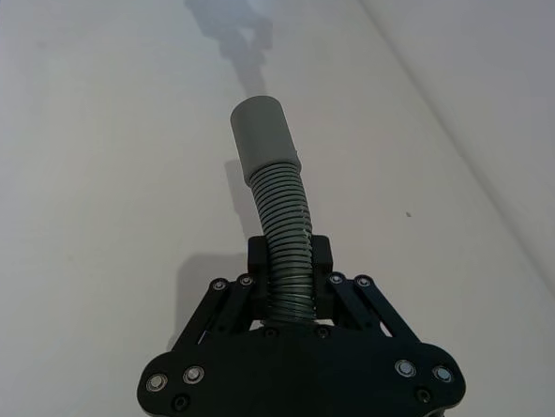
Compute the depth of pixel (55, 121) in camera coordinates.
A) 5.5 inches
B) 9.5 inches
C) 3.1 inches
B)

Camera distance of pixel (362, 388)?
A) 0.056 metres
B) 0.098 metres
B)

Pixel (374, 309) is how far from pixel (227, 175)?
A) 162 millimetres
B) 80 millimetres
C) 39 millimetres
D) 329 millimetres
A)

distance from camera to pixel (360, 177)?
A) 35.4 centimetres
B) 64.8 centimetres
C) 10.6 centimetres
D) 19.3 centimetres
A)

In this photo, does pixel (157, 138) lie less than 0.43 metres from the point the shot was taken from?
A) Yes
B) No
A)

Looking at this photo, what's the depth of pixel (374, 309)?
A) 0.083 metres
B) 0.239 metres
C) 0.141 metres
C)

